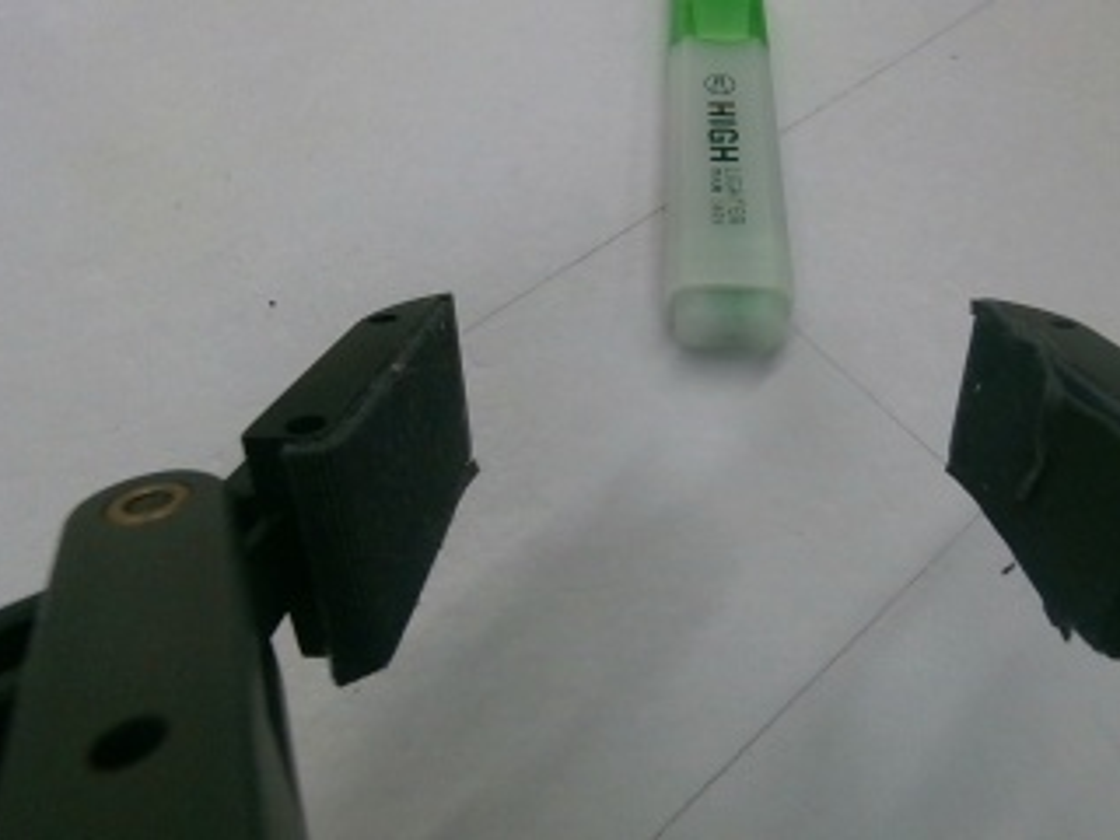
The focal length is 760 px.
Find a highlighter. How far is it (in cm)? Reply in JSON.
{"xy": [726, 180], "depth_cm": 15.8}
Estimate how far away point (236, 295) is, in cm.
15.7
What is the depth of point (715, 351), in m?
0.15
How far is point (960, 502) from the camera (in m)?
0.14
